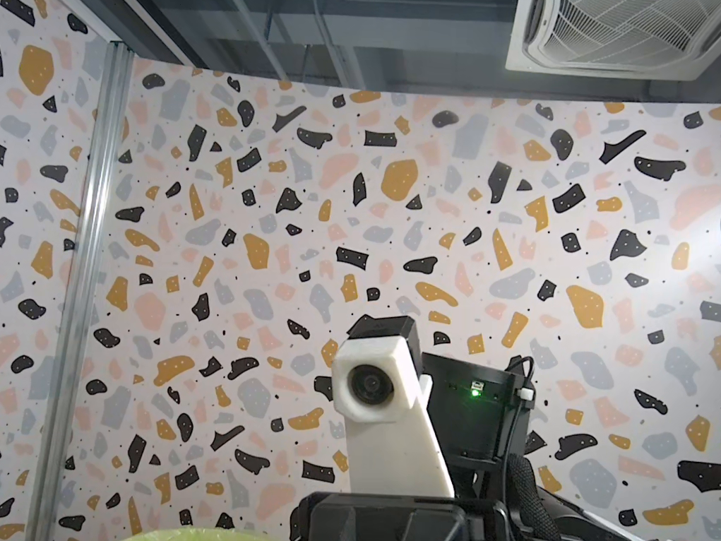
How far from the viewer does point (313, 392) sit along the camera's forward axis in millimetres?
725

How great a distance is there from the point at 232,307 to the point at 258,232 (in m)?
0.123

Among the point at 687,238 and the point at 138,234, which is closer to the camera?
the point at 687,238

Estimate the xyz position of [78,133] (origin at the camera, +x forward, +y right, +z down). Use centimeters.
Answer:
(76.7, -46.1, -20.6)

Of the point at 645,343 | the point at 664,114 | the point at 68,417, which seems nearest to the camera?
the point at 645,343

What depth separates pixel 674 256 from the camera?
671 millimetres

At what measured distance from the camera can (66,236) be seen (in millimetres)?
762

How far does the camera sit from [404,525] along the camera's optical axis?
0.648 feet

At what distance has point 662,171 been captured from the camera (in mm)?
696

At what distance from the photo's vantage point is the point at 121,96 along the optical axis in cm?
82.9

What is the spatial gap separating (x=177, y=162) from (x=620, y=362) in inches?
29.26

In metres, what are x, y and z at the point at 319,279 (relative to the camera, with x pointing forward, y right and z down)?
(0.758, -0.068, 0.018)

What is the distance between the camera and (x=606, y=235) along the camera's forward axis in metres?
0.696

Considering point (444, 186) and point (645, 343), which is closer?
point (645, 343)

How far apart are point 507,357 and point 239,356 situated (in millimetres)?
412

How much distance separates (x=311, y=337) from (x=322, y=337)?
17 mm

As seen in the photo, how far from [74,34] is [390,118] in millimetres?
507

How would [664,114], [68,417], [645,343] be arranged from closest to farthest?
[645,343]
[664,114]
[68,417]

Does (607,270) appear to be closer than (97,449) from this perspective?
Yes

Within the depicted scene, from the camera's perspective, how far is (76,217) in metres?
0.780

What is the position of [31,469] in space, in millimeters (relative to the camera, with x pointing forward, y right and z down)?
(722, -543, 307)

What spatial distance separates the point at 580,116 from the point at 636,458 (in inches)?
17.89

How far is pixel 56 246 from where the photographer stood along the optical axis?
2.438ft
